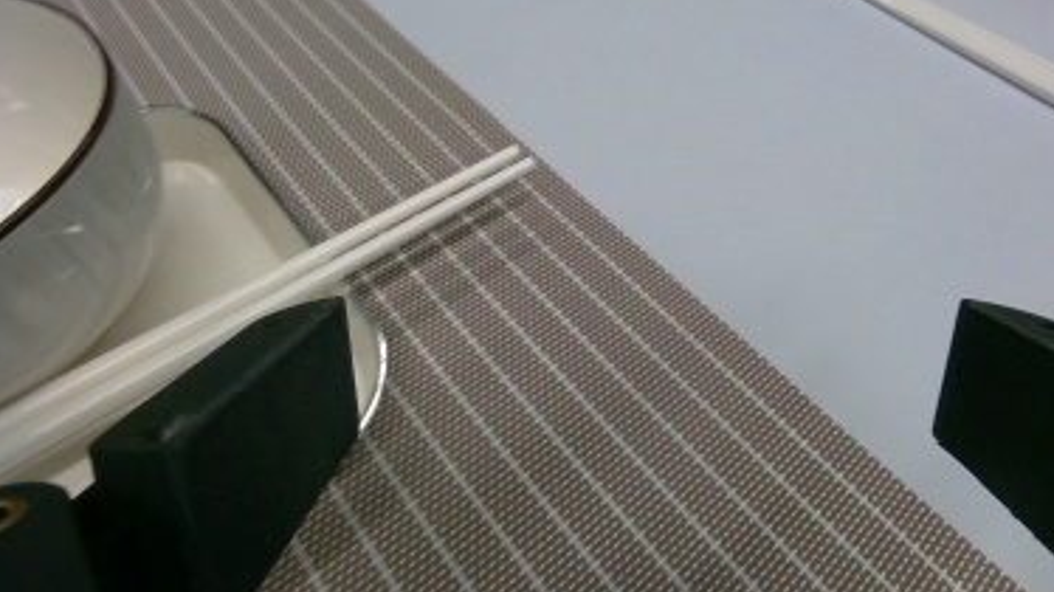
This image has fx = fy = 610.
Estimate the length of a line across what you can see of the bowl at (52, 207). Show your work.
Actual size ≈ 8.1 cm
Opposite edges: (77, 18), (77, 356)
Size in the image = 356 − 18 = 338 px
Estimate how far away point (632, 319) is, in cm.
18.7
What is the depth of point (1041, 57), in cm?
29.2
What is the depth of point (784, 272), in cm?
20.4
